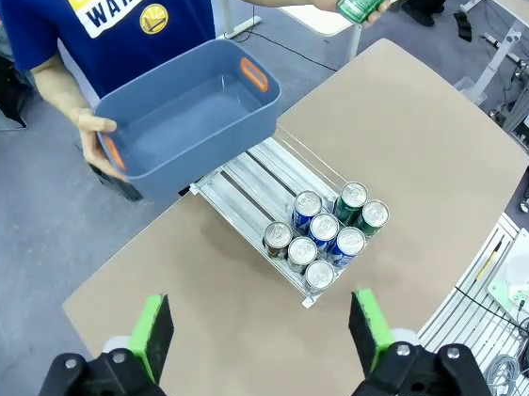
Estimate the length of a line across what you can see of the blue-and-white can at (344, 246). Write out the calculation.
True size ≈ 4.6 cm
Endpoints: (336, 238), (354, 256)
Apparent size = √((354 − 336)² + (256 − 238)²) = 25 px
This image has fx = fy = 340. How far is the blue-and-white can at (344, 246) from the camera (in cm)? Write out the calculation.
Depth = focal length × true size ÷ apparent size = 340 × 4.6 ÷ 25 = 62.6 cm
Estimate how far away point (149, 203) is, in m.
1.75
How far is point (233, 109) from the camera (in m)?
0.64
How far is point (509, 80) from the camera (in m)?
2.00
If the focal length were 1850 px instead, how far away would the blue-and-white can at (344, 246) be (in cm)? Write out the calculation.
Depth = focal length × true size ÷ apparent size = 1850 × 4.6 ÷ 25 = 340.4 cm
